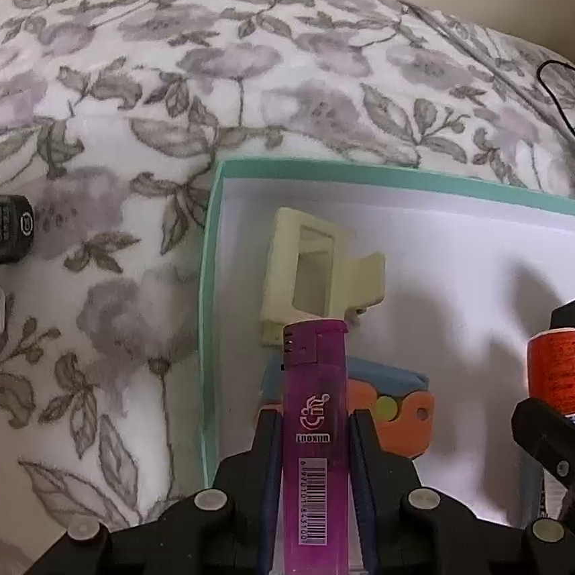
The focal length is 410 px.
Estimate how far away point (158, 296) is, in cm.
18.0
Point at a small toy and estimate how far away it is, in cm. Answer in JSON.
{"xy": [313, 278], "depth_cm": 16.7}
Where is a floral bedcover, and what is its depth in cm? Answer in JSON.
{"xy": [97, 99], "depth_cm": 20.8}
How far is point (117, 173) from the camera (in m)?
0.194
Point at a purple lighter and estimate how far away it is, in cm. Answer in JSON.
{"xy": [313, 347], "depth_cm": 12.5}
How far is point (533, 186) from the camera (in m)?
0.258
